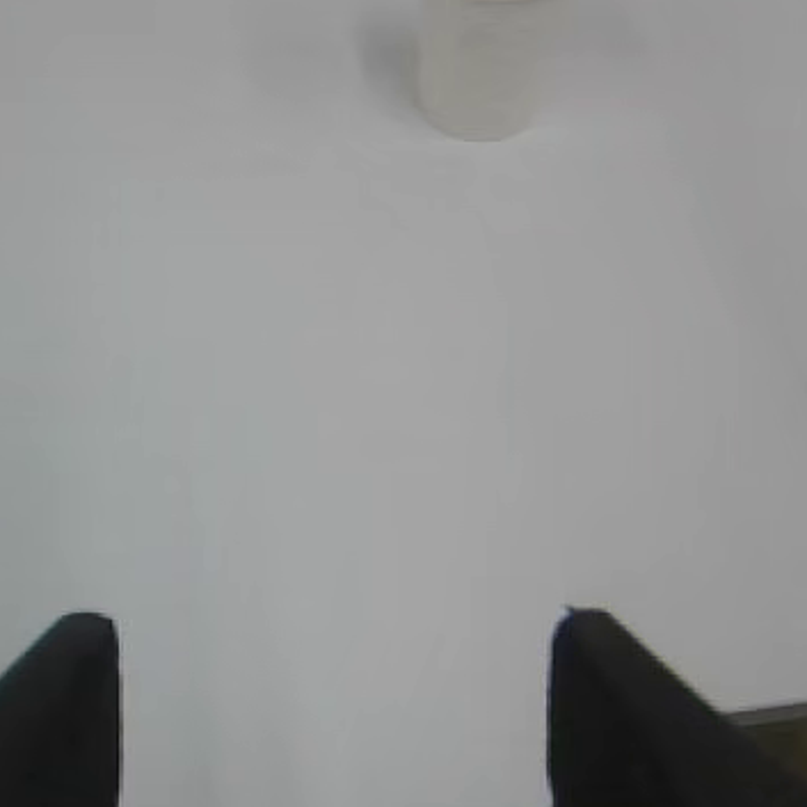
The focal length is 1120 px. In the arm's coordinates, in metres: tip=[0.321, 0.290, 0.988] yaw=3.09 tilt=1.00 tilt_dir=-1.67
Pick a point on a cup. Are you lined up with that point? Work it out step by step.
Cup: at (499, 8)
Spot straight below the gripper: below the image
Offset right in the image: about 0.073 m
Offset up in the image: about 0.325 m
Image right, in the arm's axes = (cos(yaw), sin(yaw)) = (cos(3.09), sin(3.09)) = (-0.999, 0.052)
Image up, in the arm's axes = (-sin(yaw), cos(yaw)) = (-0.052, -0.999)
Move = offset right * image right + offset up * image up = 0.073 * (-0.999, 0.052) + 0.325 * (-0.052, -0.999) = (-0.090, -0.321) m
Goal = tip + move = (0.321, 0.290) + (-0.090, -0.321) = (0.231, -0.031) m
Distance to move = sqrt((-0.090)^2 + (-0.321)^2) = 0.333 m
Lined up (within 0.02 m)? 0.333 >= 0.02, so no
